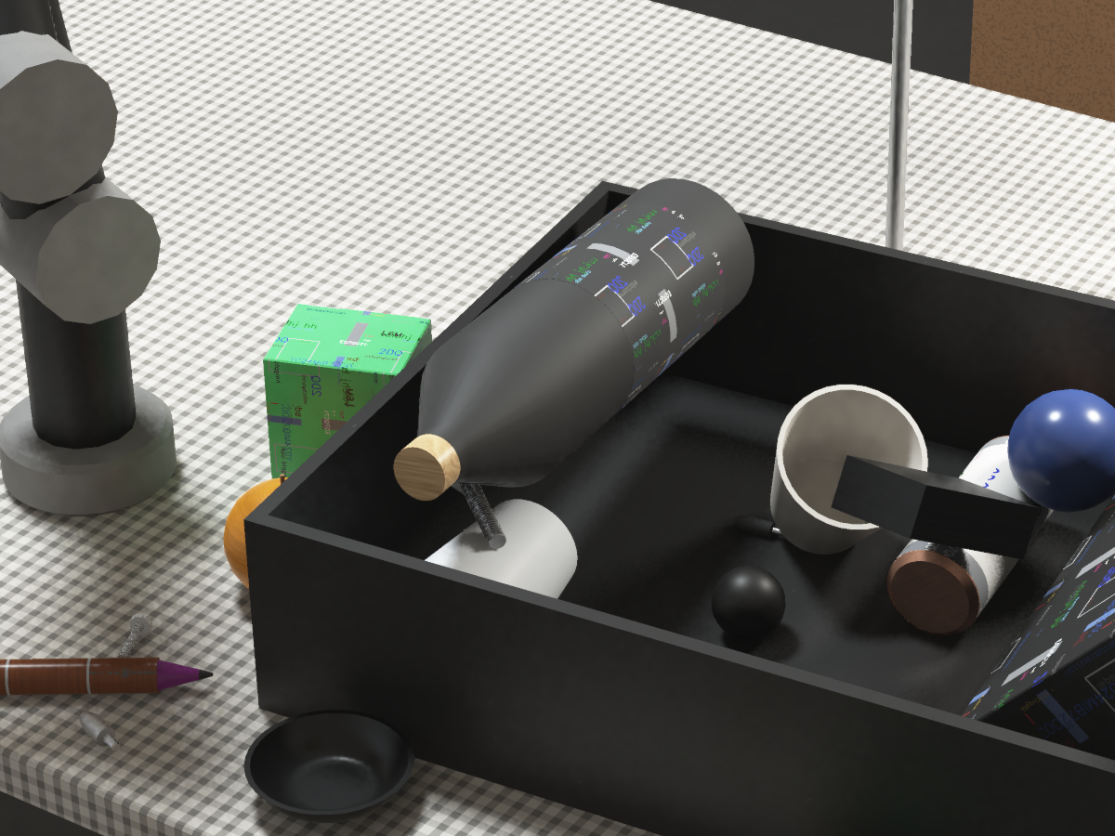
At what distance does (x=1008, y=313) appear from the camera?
1.963 m

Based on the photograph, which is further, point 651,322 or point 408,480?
point 651,322

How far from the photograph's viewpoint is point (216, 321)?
7.119ft

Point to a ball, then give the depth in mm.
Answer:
(1065, 450), 1857 mm

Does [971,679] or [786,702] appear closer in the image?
[786,702]

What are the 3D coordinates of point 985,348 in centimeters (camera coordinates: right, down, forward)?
(24.4, -3.9, 198.3)

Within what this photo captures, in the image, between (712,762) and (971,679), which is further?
(971,679)

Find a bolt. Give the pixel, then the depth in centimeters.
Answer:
(482, 514), 183.0 centimeters

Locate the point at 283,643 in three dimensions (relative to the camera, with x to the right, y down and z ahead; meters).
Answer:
(-0.141, 0.117, 1.799)

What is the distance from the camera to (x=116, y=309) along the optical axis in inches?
76.14

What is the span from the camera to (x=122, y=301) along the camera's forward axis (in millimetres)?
1934

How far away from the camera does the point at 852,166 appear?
7.632ft

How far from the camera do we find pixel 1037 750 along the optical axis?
1596 mm

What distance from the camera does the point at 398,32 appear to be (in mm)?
2510

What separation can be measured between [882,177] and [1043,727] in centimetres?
69.1

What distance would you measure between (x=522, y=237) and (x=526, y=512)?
17.04 inches

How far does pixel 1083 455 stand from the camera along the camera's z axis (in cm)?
185.6

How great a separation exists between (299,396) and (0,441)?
19.1 centimetres

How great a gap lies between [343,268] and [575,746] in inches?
22.50
